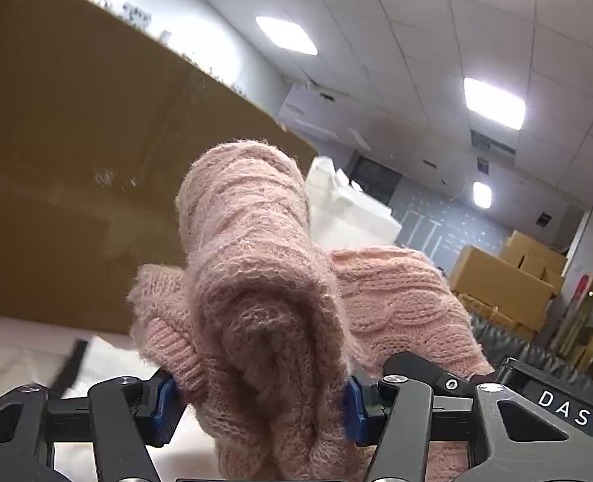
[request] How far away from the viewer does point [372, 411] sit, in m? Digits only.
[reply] 0.101
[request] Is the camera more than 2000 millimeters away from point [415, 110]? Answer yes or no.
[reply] yes
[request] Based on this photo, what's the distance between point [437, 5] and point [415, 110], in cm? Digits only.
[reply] 220.3
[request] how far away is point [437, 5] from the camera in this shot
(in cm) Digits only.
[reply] 262.5
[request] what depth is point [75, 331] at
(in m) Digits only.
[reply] 0.383
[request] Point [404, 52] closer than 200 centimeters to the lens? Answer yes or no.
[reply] no
